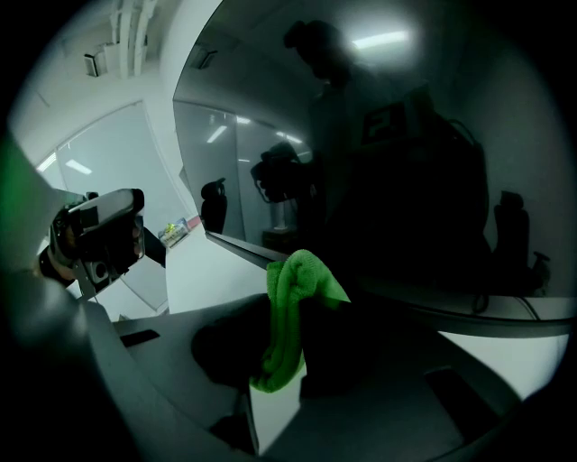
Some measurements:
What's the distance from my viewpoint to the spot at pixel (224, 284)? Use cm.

32cm.

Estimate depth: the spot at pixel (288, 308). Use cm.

It's roughly 9cm from the lens.

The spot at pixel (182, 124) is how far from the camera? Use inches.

About 7in from the camera.

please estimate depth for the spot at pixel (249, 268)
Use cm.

Somewhere near 34cm.

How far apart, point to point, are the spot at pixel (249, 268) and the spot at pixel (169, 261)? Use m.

They're about 0.55m apart.

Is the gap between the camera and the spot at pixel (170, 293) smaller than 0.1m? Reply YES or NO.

NO

